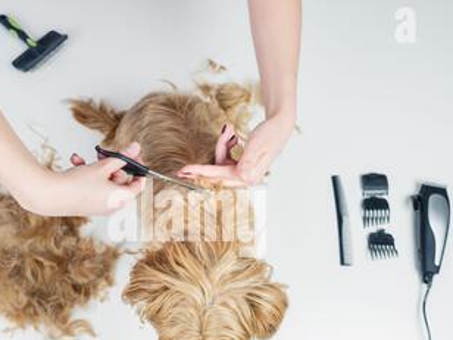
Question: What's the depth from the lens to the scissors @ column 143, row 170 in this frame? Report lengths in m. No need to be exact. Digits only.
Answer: 1.3

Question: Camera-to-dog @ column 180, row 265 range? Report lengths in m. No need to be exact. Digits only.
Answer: 1.4

